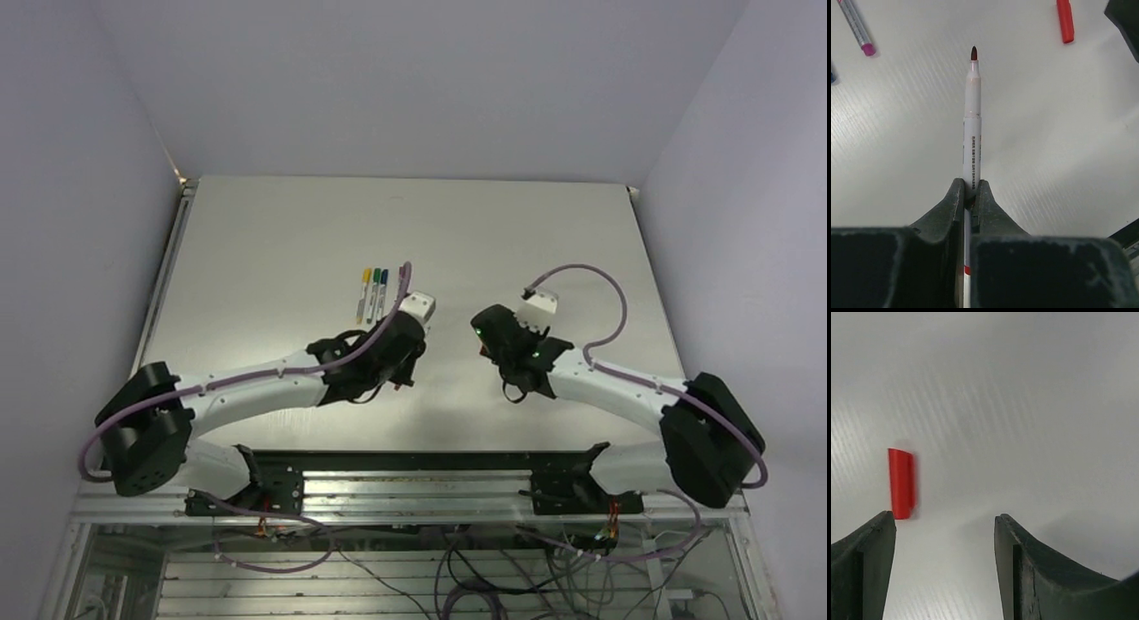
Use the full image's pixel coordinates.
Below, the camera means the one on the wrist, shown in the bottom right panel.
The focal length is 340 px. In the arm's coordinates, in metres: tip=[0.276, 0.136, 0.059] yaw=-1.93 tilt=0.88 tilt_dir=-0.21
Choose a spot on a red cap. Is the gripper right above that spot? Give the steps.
Red cap: at (901, 483)
Where the gripper would land: (967, 507)
Gap right in the picture: about -0.037 m
Gap up in the picture: about 0.014 m
Picture right, in the arm's axes = (cos(yaw), sin(yaw)) = (cos(-1.93), sin(-1.93)) = (-0.352, -0.936)
Picture up, in the arm's axes = (-sin(yaw), cos(yaw)) = (0.936, -0.352)
Move = gap right * picture right + gap up * picture up = -0.037 * (-0.352, -0.936) + 0.014 * (0.936, -0.352) = (0.026, 0.030) m
Target = tip + move = (0.276, 0.136) + (0.026, 0.030) = (0.302, 0.166) m
Length of the move = sqrt(0.026^2 + 0.030^2) = 0.040 m
Lined up (within 0.02 m)? 0.040 >= 0.02, so no
